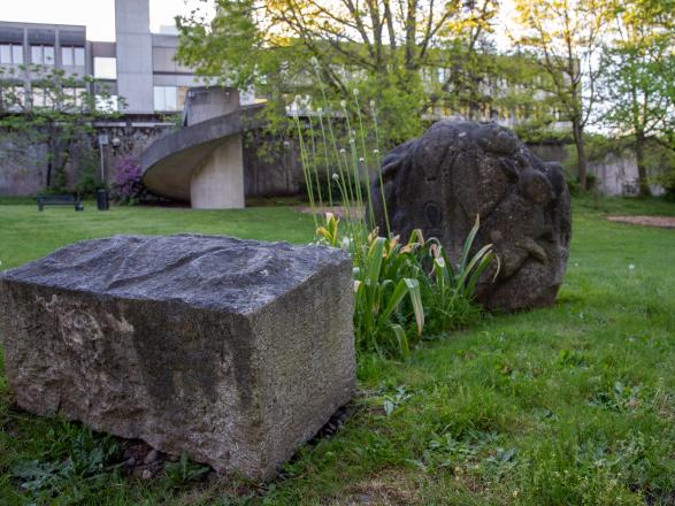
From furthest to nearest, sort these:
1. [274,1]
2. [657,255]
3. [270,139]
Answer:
[270,139] → [274,1] → [657,255]

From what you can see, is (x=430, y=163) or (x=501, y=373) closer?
(x=501, y=373)

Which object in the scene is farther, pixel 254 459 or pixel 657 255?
pixel 657 255

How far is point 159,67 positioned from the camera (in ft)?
116

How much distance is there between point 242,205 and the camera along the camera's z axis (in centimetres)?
1763

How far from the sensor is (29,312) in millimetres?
2611

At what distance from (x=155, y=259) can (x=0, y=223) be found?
10950mm

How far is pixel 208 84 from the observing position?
56.1 feet

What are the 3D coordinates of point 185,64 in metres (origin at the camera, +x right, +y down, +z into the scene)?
(-3.64, -4.51, 14.73)

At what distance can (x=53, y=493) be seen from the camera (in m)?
2.23

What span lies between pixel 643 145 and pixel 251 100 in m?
20.3

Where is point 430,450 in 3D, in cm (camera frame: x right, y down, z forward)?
(36, 77, 240)

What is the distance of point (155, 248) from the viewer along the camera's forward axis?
284 centimetres

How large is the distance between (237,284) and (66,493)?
3.10 ft

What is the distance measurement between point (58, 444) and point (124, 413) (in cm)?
33

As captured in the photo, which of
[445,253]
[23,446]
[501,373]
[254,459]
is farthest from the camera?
[445,253]

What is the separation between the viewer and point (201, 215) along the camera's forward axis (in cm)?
1455

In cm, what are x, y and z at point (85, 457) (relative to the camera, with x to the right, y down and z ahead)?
(-99, 81, 243)

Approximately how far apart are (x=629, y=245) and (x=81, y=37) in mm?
34769

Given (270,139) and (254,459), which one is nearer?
(254,459)

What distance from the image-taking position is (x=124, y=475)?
2351 mm

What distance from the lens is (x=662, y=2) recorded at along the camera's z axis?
1678cm

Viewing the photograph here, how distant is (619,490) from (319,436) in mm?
1150
